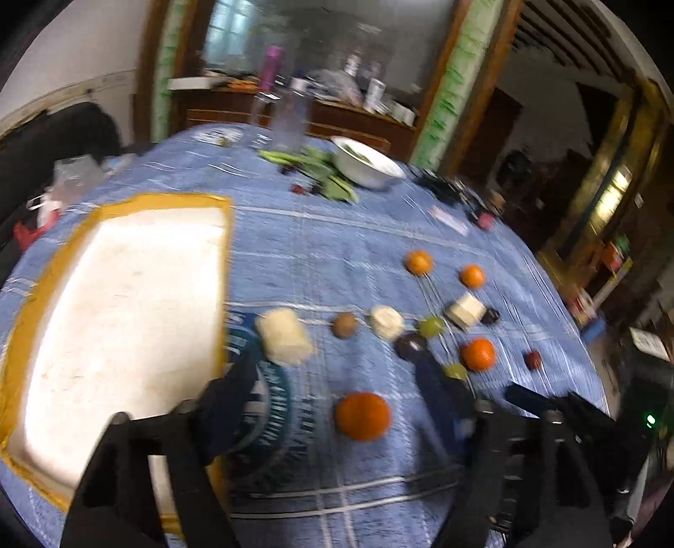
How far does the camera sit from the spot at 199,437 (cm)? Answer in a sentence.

The z-distance from the camera to the spot at 199,437 is 6.2 cm.

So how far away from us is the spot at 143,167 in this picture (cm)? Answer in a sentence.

The distance from the camera to the spot at 143,167 is 32.6 cm.

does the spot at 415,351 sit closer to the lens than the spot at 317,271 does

Yes

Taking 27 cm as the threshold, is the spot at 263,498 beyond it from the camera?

No

